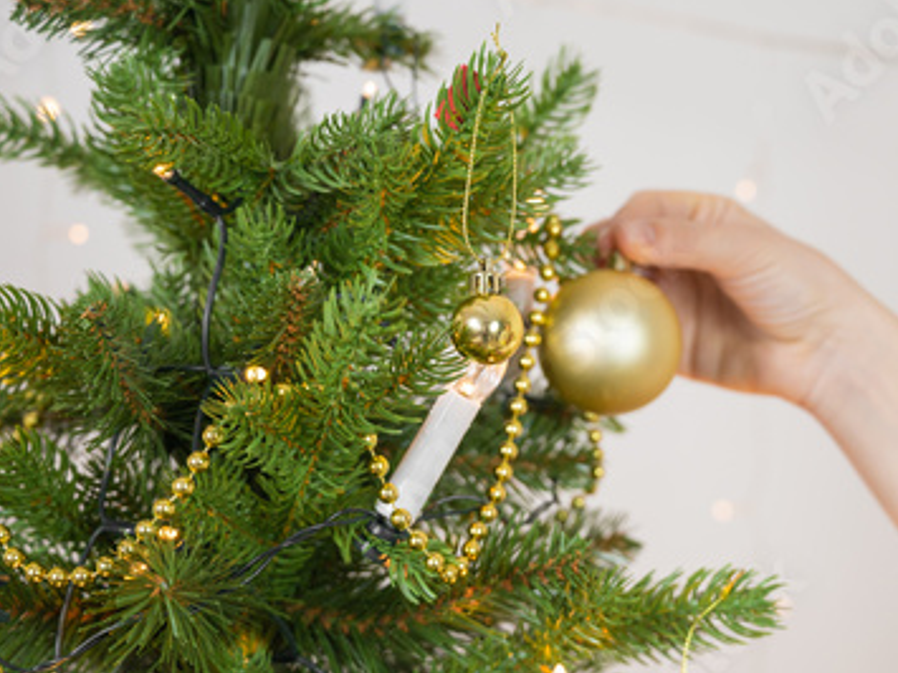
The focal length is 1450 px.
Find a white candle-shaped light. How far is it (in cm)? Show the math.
Location: (441, 436)
Edge pixels: (388, 514), (486, 365)
Span in pixels = √((486 − 388)² + (514 − 365)²) = 178 px
True span ≈ 7.3 cm
Depth = focal length × true span ÷ span in pixels = 1450 × 7.3 ÷ 178 = 59.5 cm
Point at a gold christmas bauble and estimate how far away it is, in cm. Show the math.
Location: (610, 342)
Edge pixels: (600, 413), (623, 271)
Span in pixels = √((623 − 600)² + (413 − 271)²) = 144 px
True span ≈ 6.9 cm
Depth = focal length × true span ÷ span in pixels = 1450 × 6.9 ÷ 144 = 69.5 cm
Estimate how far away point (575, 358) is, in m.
0.693
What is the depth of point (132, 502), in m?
0.631
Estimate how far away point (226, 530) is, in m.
0.567
